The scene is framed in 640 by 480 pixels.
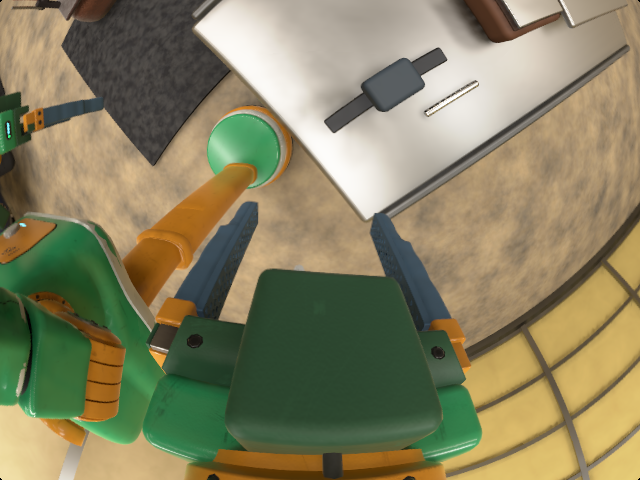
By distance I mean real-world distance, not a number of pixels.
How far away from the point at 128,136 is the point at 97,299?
1450 mm

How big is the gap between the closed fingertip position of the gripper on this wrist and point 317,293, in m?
0.13

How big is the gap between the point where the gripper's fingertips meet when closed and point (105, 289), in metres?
0.25

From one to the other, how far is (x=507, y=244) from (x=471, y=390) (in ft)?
5.22

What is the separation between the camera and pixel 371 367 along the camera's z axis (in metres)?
0.03

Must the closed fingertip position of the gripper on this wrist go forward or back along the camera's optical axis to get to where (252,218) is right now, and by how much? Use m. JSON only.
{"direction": "back", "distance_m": 0.023}

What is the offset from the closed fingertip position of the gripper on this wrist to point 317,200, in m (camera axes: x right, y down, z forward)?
(-0.011, -0.200, 1.131)

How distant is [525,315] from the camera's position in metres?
1.83

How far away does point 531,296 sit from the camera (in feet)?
5.62

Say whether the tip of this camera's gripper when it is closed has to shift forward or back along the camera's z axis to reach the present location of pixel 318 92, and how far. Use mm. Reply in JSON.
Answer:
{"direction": "forward", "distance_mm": 194}

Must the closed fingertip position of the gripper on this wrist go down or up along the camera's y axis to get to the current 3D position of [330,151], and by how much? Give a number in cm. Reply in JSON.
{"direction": "up", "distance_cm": 14.6}

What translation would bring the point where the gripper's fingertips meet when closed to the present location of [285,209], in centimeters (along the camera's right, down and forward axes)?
(-19.1, -15.5, 116.5)

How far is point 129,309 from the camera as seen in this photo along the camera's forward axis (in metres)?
0.23

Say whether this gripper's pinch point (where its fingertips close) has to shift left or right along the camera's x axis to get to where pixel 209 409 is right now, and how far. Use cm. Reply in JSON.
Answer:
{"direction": "left", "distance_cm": 2.0}

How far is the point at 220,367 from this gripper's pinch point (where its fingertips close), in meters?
0.13

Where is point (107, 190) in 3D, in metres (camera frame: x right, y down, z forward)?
(-1.572, -0.366, 1.259)

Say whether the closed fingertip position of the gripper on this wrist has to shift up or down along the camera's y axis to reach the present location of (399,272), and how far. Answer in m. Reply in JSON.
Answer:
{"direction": "down", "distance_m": 0.032}

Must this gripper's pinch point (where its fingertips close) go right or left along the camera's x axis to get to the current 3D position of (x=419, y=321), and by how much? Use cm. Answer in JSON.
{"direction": "right", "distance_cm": 4.2}

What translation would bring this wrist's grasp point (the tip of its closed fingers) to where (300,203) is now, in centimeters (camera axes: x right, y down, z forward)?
(-10.4, -18.5, 114.4)

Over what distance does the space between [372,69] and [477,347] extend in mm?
2756
